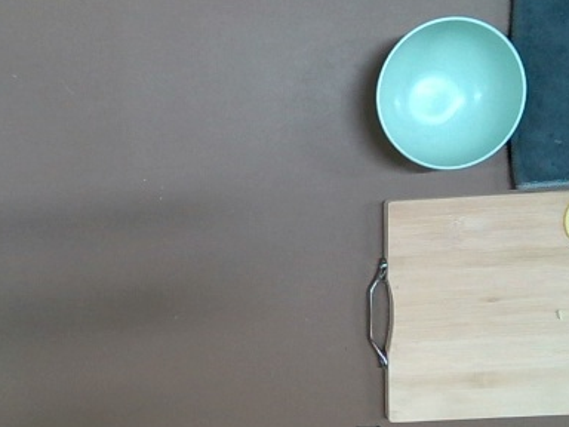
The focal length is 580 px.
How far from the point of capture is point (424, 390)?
613 mm

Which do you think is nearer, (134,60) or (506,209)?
(134,60)

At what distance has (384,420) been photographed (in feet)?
2.044

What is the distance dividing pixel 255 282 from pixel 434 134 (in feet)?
0.753

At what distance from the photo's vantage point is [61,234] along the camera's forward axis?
1.867 ft

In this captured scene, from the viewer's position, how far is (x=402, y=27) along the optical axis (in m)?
0.570

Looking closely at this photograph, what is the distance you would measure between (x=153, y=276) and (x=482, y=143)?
345 mm

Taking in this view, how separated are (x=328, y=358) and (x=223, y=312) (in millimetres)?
122

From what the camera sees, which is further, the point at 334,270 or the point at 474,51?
the point at 334,270

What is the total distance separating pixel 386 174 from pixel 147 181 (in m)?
0.240

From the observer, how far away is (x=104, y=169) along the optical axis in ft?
1.850

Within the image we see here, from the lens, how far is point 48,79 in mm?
548

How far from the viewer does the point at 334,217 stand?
1.937 feet

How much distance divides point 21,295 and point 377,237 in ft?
1.228

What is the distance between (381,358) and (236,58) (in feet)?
1.115

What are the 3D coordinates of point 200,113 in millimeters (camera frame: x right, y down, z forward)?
(-83, -99, 565)

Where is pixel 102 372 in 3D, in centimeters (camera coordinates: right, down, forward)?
(-19.4, 17.1, 59.2)

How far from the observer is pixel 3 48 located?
54.0cm

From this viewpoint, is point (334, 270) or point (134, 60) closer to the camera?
point (134, 60)

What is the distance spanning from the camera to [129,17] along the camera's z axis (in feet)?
1.794

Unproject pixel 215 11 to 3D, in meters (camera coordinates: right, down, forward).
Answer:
(-0.067, -0.195, 0.553)
